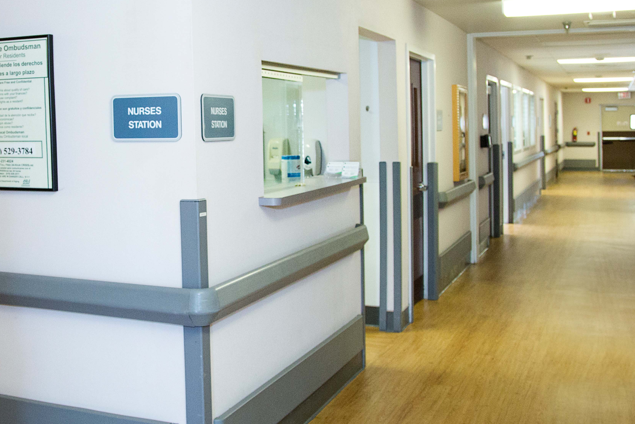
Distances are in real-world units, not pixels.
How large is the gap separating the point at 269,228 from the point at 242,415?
858mm

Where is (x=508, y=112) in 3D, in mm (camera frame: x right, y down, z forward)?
(2963, -1557, 12561)

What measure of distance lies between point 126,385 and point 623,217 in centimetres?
1137

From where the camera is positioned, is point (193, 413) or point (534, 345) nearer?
point (193, 413)

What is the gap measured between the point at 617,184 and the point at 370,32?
1610 centimetres

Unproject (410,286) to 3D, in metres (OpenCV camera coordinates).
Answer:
(0.73, 0.59, 6.30)

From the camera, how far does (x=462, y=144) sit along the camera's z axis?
8.21 metres

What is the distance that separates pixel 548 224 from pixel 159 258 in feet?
33.4

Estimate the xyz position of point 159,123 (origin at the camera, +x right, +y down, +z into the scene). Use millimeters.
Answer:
(-614, -345, 2989)

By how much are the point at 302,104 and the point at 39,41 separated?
6.01ft

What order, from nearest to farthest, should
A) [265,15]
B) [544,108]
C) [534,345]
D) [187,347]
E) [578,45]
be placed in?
1. [187,347]
2. [265,15]
3. [534,345]
4. [578,45]
5. [544,108]

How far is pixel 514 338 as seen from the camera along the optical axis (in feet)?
19.0

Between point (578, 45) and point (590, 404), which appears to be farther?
point (578, 45)

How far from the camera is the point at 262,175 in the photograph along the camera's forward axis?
3597 mm

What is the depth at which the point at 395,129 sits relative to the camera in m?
5.92

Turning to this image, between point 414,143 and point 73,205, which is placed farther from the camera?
point 414,143

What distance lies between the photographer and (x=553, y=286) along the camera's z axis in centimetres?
770

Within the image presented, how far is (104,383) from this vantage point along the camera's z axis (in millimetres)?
3162

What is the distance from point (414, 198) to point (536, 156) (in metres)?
9.67

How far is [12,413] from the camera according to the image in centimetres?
328

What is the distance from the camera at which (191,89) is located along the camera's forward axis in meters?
2.95

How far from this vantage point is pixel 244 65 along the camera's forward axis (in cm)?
337

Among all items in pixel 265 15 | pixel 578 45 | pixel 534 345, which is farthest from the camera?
pixel 578 45
